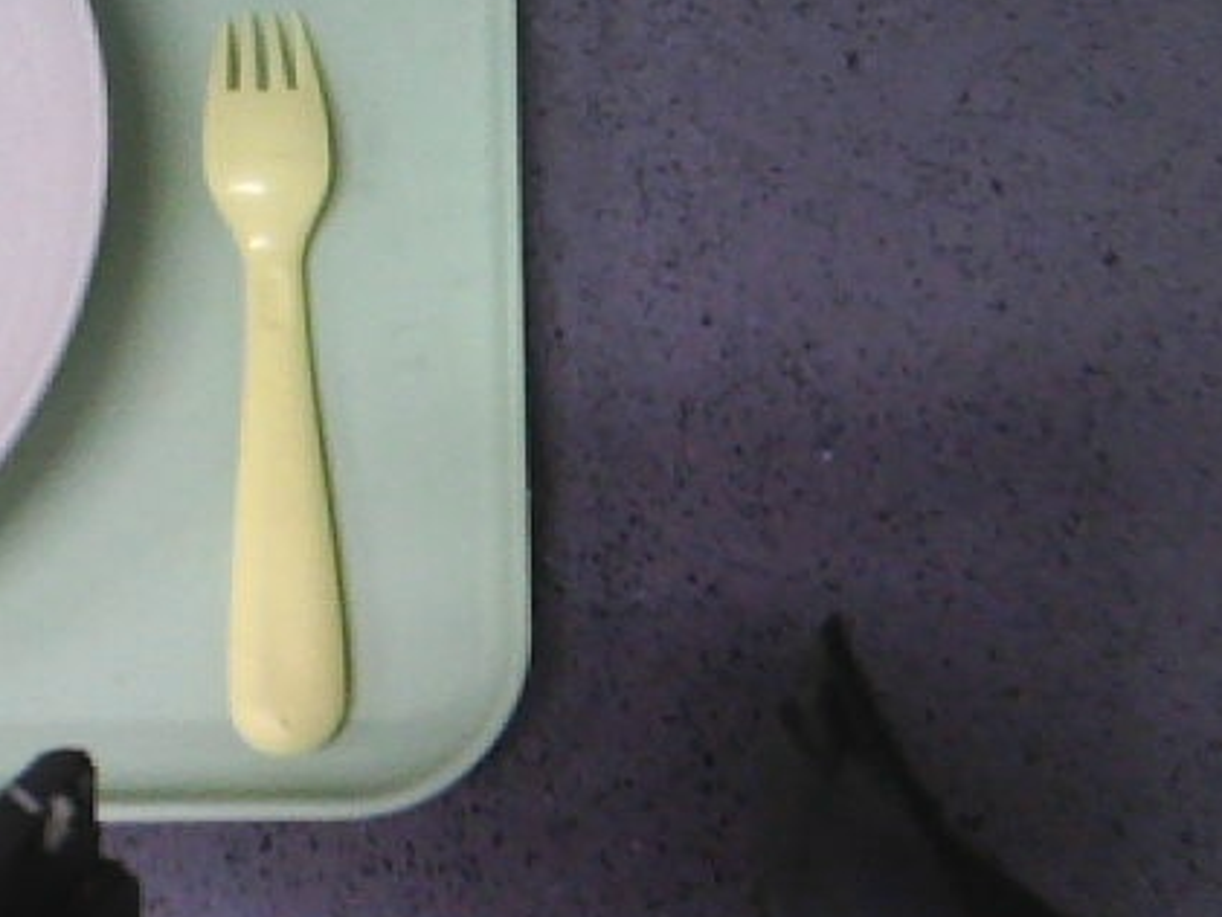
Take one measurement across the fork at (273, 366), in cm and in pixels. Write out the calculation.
True span ≈ 15.6 cm
Edge pixels: (262, 18), (286, 752)
Apparent span = √((286 - 262)² + (752 - 18)²) = 734 px
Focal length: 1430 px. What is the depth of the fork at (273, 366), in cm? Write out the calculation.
Distance from the camera = focal length · true span / apparent span = 1430 · 15.6 / 734 = 30.4 cm
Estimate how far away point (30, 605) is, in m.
0.284
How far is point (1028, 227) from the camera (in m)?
0.296
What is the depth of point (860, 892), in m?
0.091
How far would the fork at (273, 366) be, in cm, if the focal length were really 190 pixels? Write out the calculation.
Distance from the camera = focal length · true span / apparent span = 190 · 15.6 / 734 = 4.0 cm
